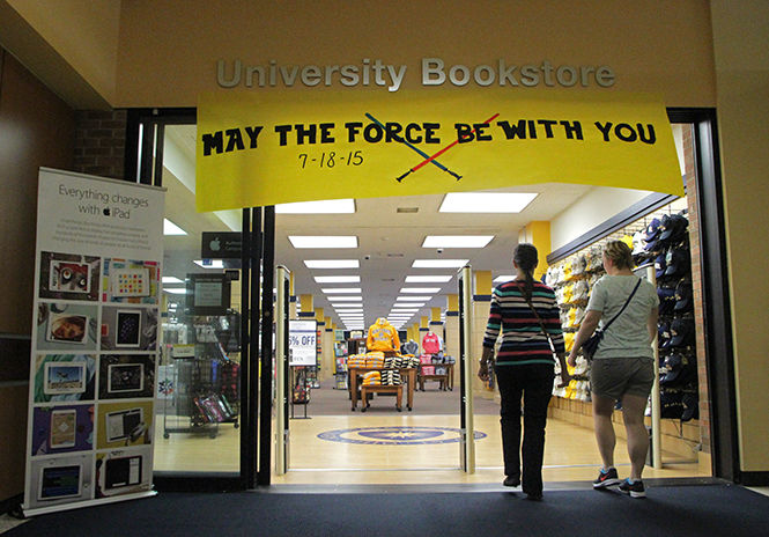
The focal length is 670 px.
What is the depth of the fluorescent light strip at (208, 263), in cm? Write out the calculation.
Endpoints: (193, 263), (223, 263)
Physical span ≈ 20.7 cm
Span in the image = 223 - 193 = 30 px
Depth = focal length * physical span / span in the image = 670 * 20.7 / 30 = 462.3 cm
